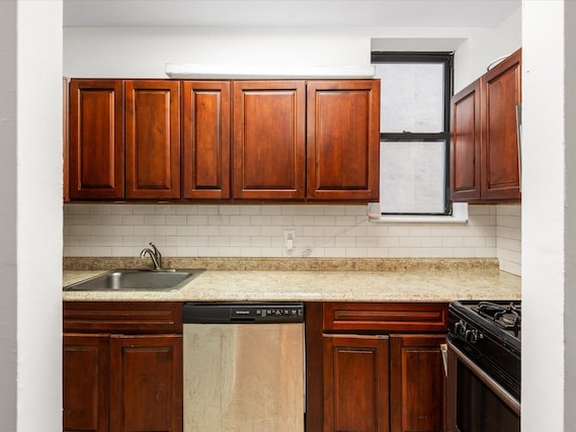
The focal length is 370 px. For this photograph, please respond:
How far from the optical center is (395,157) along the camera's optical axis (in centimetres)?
272

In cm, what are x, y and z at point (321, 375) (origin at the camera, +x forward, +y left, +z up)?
(188, -17, -81)

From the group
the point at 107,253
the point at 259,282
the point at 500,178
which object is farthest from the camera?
the point at 107,253

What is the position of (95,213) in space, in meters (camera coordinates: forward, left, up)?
(2.54, 1.34, 0.01)

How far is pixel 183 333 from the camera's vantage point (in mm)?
1864

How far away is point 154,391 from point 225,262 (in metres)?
0.90

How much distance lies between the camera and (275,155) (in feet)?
7.15

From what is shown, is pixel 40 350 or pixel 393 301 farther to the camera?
pixel 393 301

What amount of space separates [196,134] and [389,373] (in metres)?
1.69

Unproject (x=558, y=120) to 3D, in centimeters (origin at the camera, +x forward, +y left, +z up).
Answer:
(56, -40, 14)

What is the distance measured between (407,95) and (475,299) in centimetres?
160

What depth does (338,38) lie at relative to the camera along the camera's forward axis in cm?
250

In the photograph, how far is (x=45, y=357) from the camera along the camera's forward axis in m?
0.59

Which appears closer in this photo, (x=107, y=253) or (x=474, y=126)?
(x=474, y=126)

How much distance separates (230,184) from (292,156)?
0.40m

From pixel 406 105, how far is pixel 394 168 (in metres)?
0.47

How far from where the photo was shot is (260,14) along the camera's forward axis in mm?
2341

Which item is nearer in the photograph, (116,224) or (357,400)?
(357,400)

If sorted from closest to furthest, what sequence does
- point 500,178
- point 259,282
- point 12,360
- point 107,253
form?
point 12,360 → point 500,178 → point 259,282 → point 107,253

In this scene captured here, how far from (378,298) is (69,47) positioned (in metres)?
2.57

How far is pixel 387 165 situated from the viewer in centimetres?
272

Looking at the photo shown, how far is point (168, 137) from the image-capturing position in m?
2.16

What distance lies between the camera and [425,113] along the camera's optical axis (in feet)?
9.00
